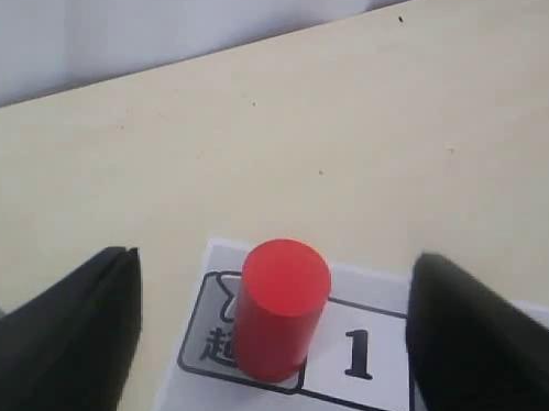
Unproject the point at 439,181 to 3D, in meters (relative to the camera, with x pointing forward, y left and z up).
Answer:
(0.321, -0.098, 0.014)

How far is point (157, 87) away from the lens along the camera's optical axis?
352mm

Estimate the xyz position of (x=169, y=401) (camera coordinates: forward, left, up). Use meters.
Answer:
(0.222, 0.041, -0.077)

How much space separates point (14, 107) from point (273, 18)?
19.3 centimetres

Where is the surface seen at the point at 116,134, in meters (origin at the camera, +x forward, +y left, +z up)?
(0.318, 0.093, 0.042)

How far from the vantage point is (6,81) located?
0.333 metres

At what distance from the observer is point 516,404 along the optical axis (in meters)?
0.080

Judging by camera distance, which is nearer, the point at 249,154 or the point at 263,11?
the point at 249,154

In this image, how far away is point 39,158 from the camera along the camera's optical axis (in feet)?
0.981

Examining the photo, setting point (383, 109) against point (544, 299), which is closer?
point (544, 299)

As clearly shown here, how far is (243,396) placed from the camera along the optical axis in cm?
22.6

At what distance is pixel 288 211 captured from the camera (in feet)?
0.960

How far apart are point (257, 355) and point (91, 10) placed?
23.5 cm

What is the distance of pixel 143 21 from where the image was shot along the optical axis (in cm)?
35.0

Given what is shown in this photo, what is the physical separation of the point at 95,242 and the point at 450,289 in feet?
0.672

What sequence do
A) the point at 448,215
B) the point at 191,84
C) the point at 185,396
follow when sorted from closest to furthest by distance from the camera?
the point at 185,396 < the point at 448,215 < the point at 191,84

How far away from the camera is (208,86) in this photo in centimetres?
35.9

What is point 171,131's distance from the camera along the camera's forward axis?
12.81 inches

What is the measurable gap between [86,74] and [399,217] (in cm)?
22.3

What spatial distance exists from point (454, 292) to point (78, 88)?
0.995 feet

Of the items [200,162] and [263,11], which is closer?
[200,162]

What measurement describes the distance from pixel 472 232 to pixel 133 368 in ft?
0.612

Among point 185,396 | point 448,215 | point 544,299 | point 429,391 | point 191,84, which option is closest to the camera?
point 429,391
